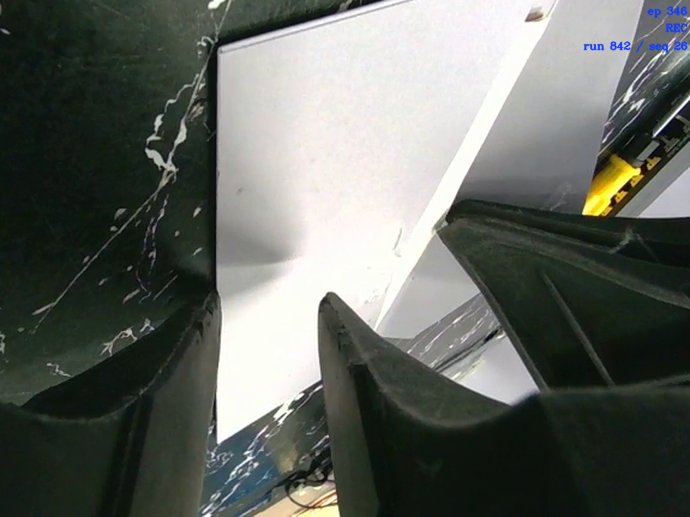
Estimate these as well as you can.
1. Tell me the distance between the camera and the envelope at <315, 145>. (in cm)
12.1
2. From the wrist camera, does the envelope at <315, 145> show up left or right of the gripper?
right
